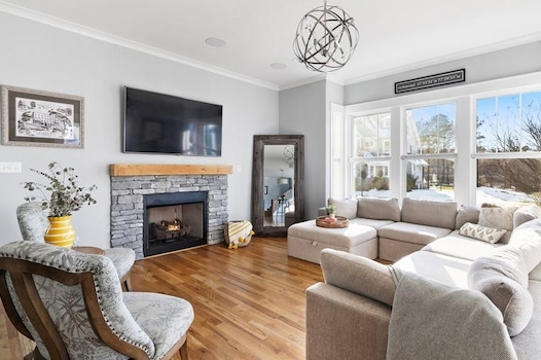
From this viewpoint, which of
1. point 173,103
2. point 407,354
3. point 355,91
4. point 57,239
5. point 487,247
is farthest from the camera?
point 355,91

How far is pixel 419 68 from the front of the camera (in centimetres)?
430

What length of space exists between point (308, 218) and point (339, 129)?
1.81 m

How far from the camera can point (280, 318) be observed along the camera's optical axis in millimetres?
2315

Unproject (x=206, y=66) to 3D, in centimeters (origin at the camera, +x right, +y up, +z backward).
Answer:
(-101, 183, -451)

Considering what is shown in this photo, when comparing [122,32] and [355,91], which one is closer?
[122,32]

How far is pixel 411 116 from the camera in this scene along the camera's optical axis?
4.51m

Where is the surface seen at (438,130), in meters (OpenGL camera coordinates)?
(2.63, 0.78, -4.23)

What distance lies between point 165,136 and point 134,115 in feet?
1.55

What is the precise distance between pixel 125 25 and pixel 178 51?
2.72 feet

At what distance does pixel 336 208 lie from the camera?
439 cm

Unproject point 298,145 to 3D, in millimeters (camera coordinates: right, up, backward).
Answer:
(543, 650, -5203)

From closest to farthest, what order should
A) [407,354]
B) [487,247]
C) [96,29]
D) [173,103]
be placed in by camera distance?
[407,354] < [487,247] < [96,29] < [173,103]

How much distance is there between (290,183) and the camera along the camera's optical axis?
523cm

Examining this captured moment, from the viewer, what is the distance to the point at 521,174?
351 centimetres

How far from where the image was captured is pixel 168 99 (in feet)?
13.4

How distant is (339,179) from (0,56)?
4.87m

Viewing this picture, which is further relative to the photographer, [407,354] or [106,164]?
[106,164]

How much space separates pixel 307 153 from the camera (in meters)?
5.23

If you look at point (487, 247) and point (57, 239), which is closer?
point (57, 239)

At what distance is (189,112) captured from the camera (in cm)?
430

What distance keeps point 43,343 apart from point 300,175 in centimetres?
431

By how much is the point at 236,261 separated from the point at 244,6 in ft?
9.81
